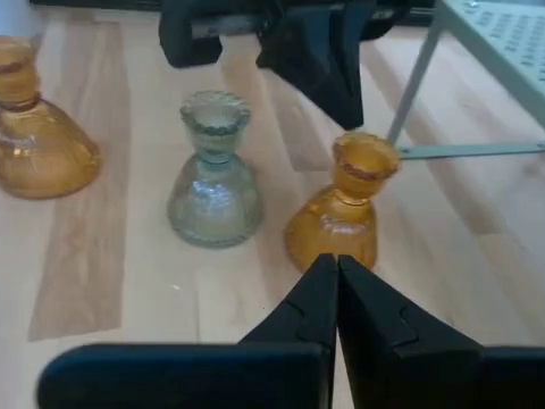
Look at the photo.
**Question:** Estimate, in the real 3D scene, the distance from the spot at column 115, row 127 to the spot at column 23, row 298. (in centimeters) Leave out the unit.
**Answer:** 15

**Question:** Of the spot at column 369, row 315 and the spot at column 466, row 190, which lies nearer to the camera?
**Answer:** spot at column 369, row 315

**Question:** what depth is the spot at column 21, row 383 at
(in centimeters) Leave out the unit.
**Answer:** 19

